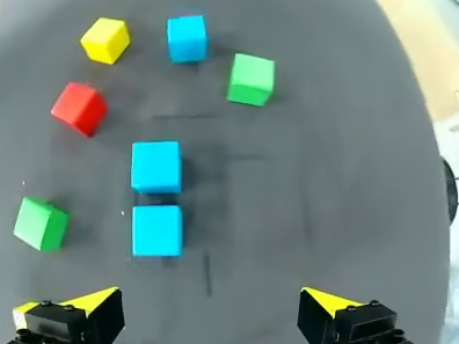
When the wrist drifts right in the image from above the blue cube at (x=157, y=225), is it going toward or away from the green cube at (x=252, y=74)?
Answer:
toward
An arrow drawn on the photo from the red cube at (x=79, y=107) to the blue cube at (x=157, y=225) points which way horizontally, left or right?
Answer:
right
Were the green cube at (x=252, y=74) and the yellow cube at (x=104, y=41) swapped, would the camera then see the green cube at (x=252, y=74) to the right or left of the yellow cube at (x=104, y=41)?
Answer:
left
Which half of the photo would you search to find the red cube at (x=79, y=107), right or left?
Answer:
left
